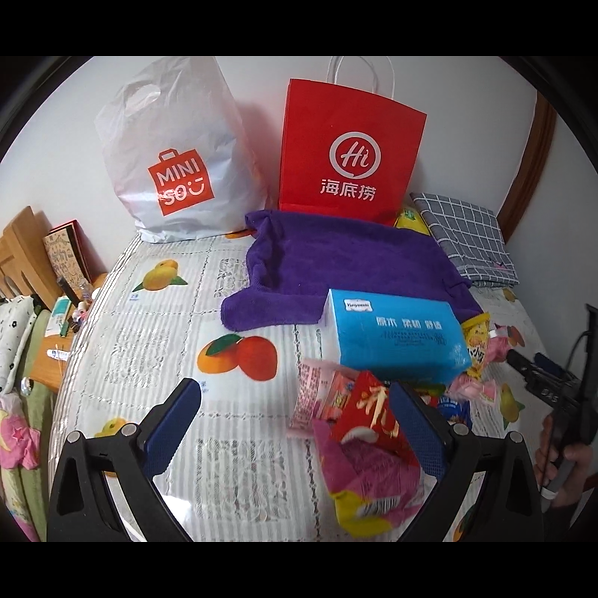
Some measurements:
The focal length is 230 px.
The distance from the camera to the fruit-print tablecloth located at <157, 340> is 22.5 centimetres.
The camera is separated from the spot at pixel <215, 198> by 29.5 centimetres.
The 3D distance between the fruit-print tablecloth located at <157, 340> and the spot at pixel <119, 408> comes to 9.0 centimetres.
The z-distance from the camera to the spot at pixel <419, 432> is 7.4 centimetres.
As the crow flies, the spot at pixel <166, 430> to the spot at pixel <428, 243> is 47.4 centimetres.
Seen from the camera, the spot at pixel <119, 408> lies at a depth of 16.8 centimetres.
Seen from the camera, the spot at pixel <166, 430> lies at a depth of 7.0 centimetres.
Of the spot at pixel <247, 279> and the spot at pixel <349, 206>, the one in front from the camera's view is the spot at pixel <247, 279>.
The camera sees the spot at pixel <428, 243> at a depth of 37.7 centimetres.
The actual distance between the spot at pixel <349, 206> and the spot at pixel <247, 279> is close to 22.2 centimetres.
